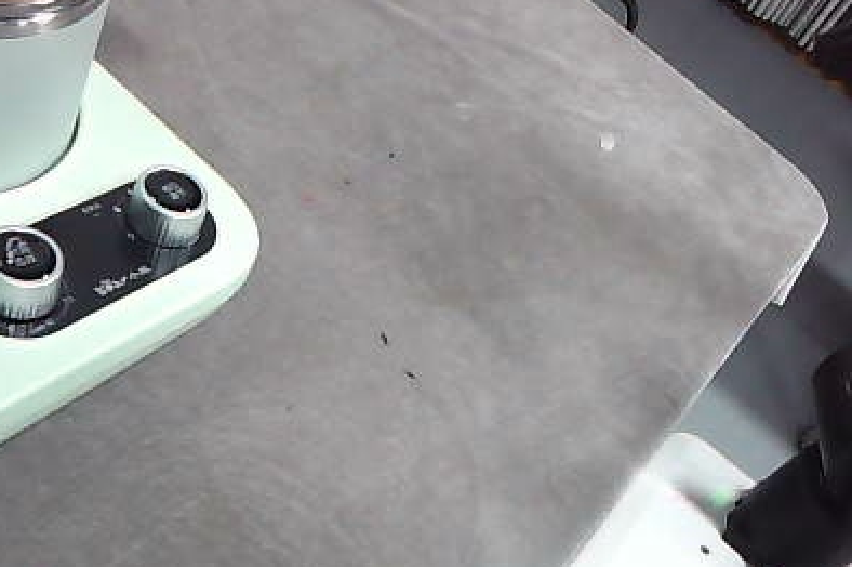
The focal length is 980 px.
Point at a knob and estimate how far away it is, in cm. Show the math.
Location: (20, 262)
Edge pixels: (18, 228), (18, 319)
Span in the image = 319 - 228 = 91 px
True span ~ 3.7 cm
Distance = focal length * true span / span in the image = 980 * 3.7 / 91 = 39.8 cm
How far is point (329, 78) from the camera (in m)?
0.672
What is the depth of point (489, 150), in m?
0.696
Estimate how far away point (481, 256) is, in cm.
62.1
